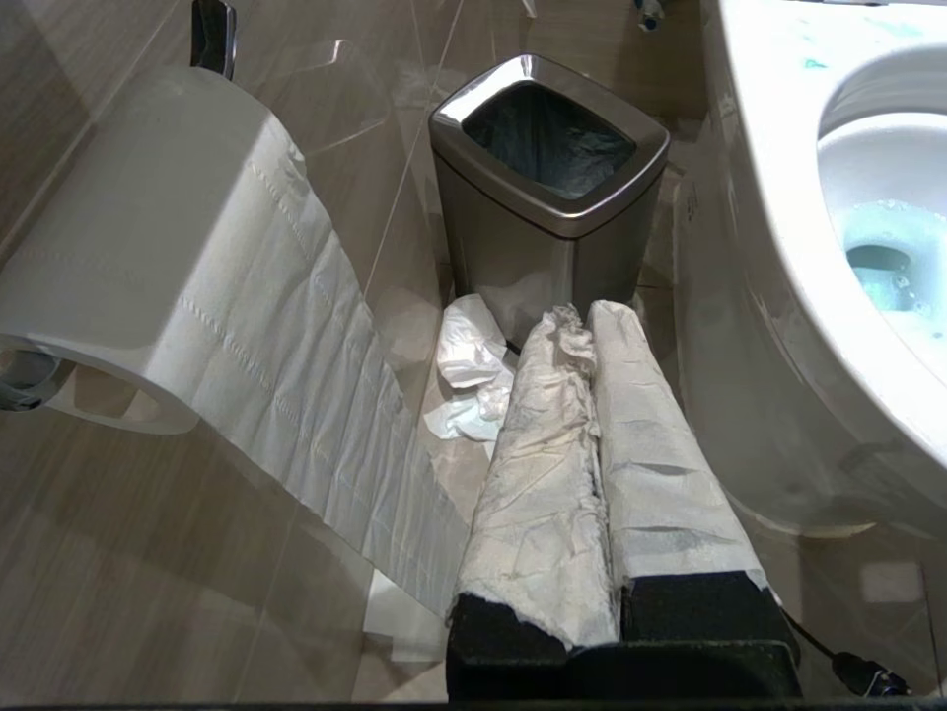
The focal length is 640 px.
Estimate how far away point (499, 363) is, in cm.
83.4
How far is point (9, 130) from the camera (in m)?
0.218
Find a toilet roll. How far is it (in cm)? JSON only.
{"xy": [133, 256], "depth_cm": 17.6}
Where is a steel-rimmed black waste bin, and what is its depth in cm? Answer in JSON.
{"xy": [549, 198], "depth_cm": 61.5}
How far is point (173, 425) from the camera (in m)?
0.196
